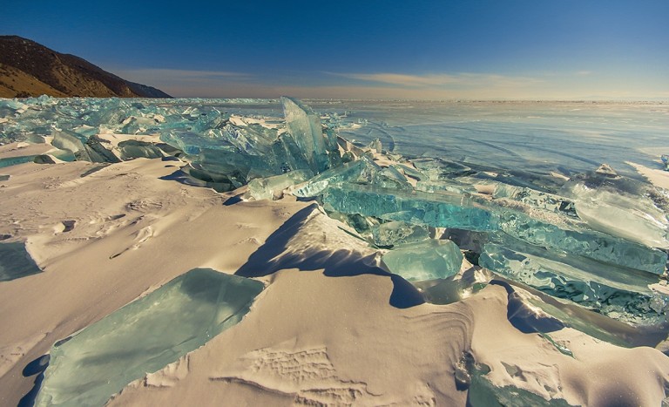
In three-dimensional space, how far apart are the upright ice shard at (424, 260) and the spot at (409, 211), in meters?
0.53 m

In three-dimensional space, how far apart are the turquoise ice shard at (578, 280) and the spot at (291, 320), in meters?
1.73 m

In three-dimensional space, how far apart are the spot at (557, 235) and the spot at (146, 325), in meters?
2.65 m

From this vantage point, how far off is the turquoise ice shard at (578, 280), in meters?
2.18 m

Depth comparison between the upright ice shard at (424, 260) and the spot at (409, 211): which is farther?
The spot at (409, 211)

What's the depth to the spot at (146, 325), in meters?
2.00 m

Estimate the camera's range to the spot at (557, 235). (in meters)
2.49 m

